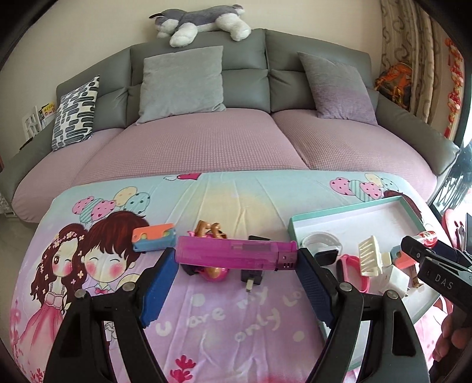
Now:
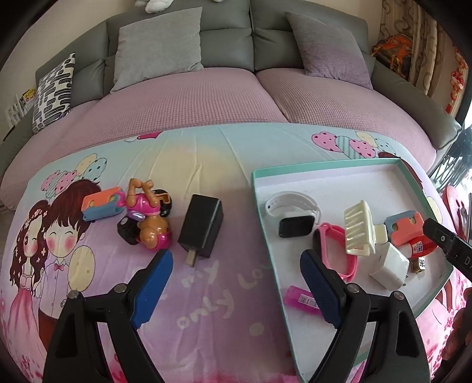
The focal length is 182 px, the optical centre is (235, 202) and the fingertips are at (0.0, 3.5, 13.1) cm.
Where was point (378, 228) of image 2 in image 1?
[383, 254]
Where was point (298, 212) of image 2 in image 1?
[325, 248]
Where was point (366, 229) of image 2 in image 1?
[375, 257]
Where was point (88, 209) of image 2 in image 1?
[140, 241]
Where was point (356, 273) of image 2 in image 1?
[368, 290]
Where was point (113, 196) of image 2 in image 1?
[167, 232]
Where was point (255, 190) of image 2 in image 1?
[294, 232]
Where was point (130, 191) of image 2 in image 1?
[200, 232]
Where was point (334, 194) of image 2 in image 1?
[350, 231]
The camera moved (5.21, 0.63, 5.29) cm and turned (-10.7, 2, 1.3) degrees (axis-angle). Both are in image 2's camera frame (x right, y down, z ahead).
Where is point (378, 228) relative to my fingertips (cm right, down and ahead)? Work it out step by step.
Match in image 1: (383, 254)
Lens distortion: too large to triangulate
Depth by eye ≈ 15.4 cm
Right of the camera ≈ 15.9 cm
Down from the camera ≈ 2.8 cm
Offset = (right, down, depth) - fingertips = (15.9, 2.8, 15.4) - (0.0, 3.5, 13.1) = (15.9, -0.7, 2.3) cm
Would the fingertips close on that exact spot? no
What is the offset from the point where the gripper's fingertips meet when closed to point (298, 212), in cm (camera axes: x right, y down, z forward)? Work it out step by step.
Match in image 1: (325, 248)
Lens distortion: too large to triangulate
Depth by eye ≈ 16.4 cm
Right of the camera ≈ 5.9 cm
Down from the camera ≈ 0.9 cm
Offset = (right, down, depth) - fingertips = (5.9, 0.9, 16.4) - (0.0, 3.5, 13.1) = (5.9, -2.6, 3.3) cm
Would the fingertips close on that exact spot? no
